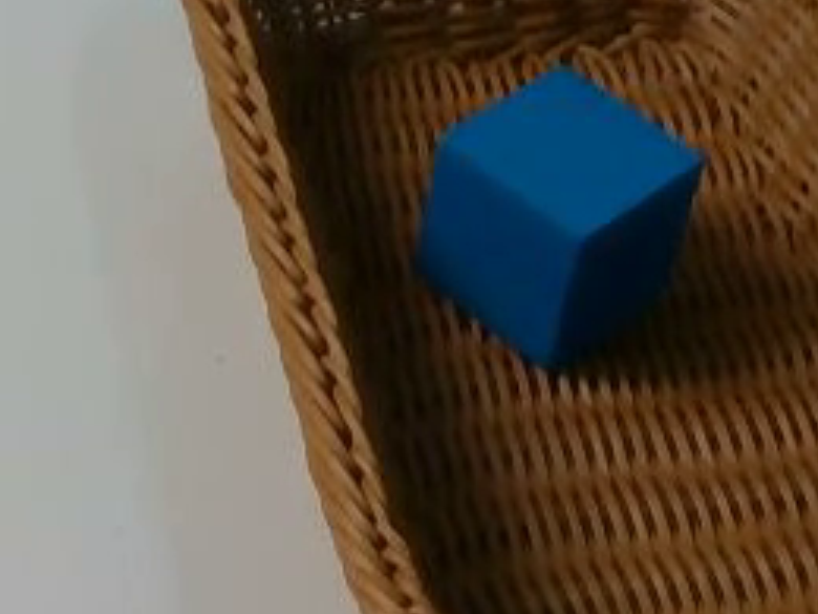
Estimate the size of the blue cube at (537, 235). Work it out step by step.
Real size ≈ 7.0 cm
Opposite edges: (479, 320), (628, 106)
Size in the image = √((628 - 479)² + (320 - 106)²) = 261 px
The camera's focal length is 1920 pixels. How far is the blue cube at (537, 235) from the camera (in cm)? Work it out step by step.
Depth = focal length × real size / size in the image = 1920 × 7.0 / 261 = 51.5 cm
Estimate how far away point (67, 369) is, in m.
0.53
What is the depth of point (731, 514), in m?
0.49
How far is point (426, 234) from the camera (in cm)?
53.0
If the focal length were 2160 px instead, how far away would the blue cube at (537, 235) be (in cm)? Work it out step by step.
Depth = focal length × real size / size in the image = 2160 × 7.0 / 261 = 57.9 cm
